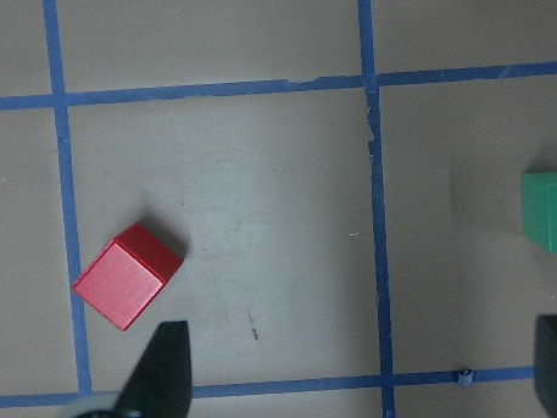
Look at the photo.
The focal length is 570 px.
[request] What about the red block at pixel 135,266, within 6 inches of the jaw tips?
[reply] no
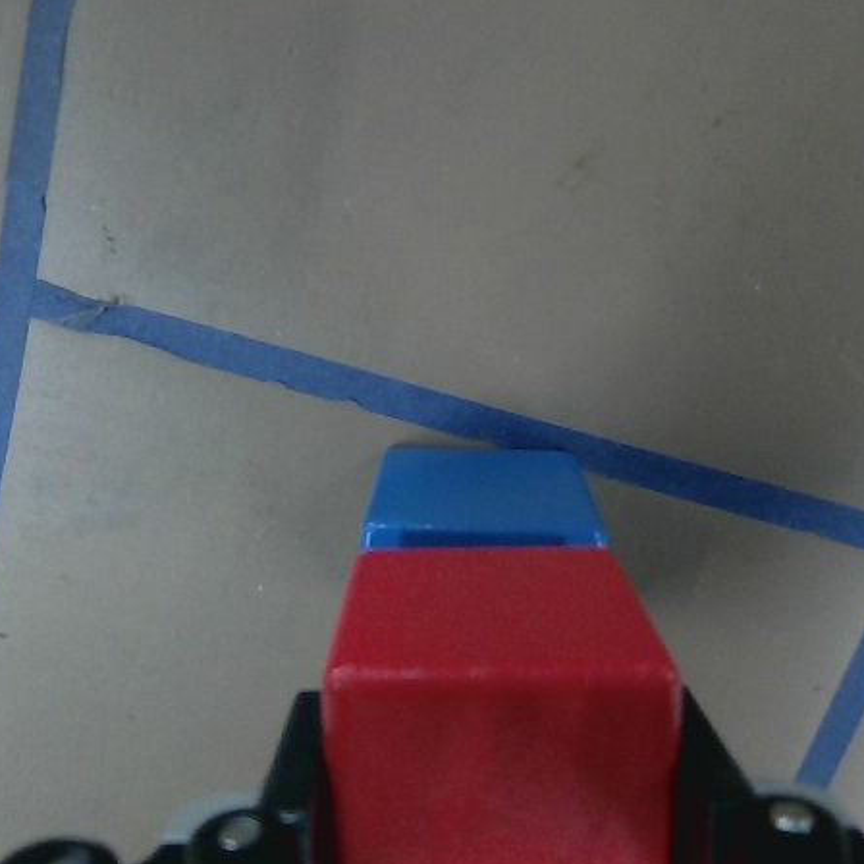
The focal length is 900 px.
[request] What about the blue block at pixel 442,498, within 1.3 inches of the jaw tips?
[reply] no
